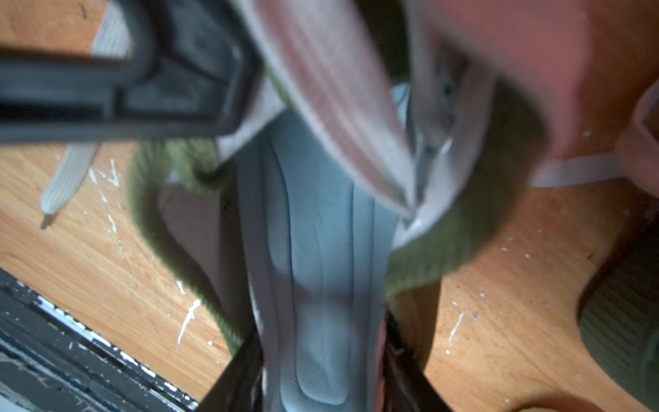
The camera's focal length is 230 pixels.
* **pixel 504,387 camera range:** 149 mm
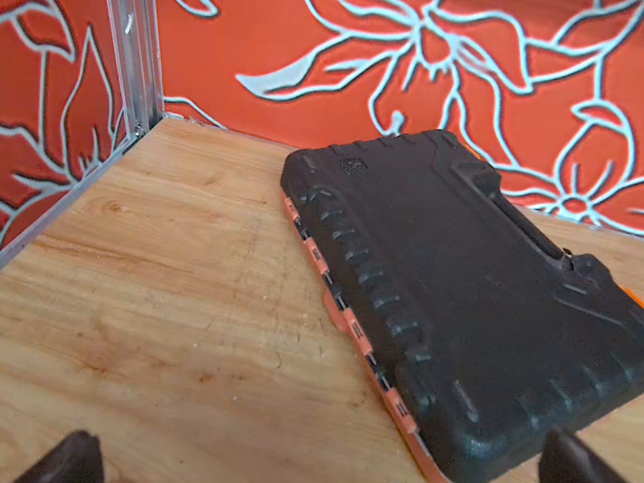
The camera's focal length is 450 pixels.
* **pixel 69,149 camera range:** 453 mm
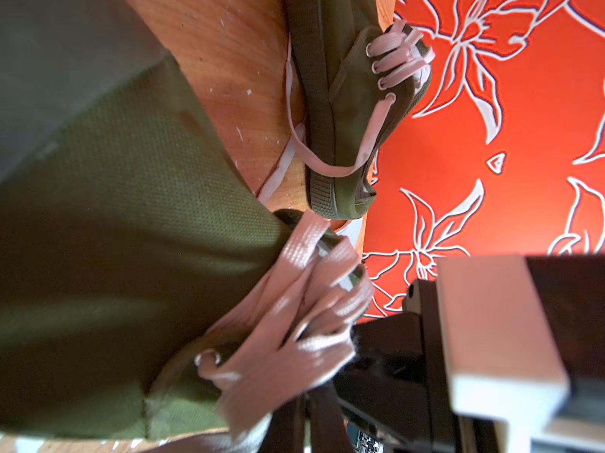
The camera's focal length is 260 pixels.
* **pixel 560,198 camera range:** 524 mm
